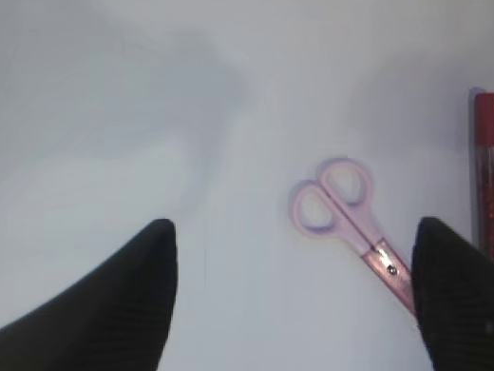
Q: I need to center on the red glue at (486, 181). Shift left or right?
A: right
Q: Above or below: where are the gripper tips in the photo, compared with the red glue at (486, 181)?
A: below
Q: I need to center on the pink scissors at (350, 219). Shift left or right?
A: right
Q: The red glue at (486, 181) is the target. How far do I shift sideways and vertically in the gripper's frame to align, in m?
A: right 0.12 m, then down 0.06 m
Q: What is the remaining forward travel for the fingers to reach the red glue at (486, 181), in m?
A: 0.15 m
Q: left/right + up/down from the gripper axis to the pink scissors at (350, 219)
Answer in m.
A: right 0.03 m, then down 0.08 m
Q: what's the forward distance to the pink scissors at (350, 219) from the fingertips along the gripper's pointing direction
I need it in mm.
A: 139 mm
